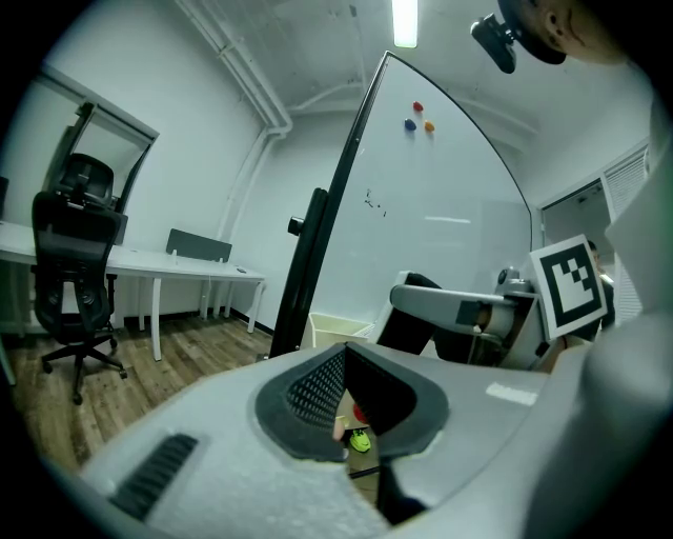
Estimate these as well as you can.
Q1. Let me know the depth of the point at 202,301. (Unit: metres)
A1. around 1.62 metres

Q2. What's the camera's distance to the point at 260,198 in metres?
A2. around 1.88 metres

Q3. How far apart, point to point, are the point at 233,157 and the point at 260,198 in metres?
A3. around 0.62 metres

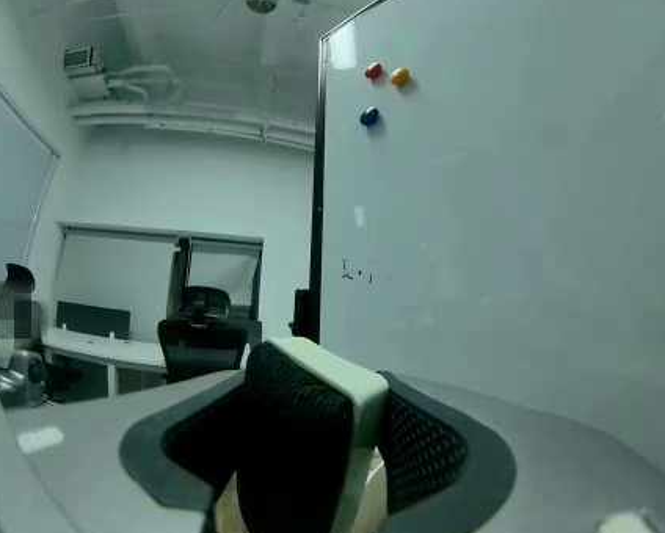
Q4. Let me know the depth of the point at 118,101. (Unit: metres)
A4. around 1.50 metres

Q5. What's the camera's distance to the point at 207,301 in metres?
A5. around 1.20 metres

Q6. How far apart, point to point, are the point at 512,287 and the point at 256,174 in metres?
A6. around 2.38 metres

